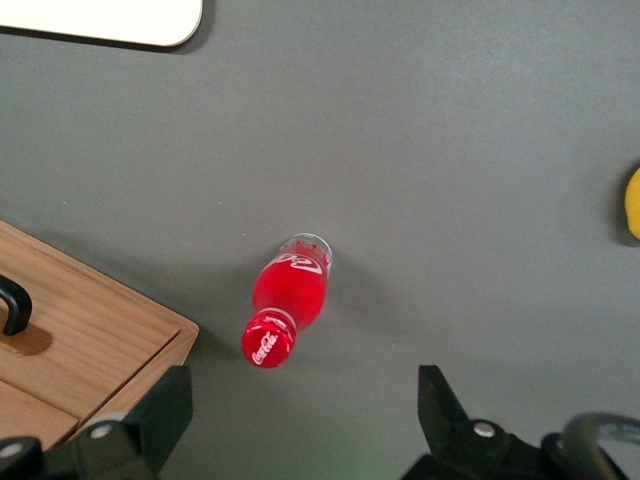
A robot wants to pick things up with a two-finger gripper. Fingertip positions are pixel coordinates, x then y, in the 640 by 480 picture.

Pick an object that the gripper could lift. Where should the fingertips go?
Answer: [[236, 307], [314, 337]]

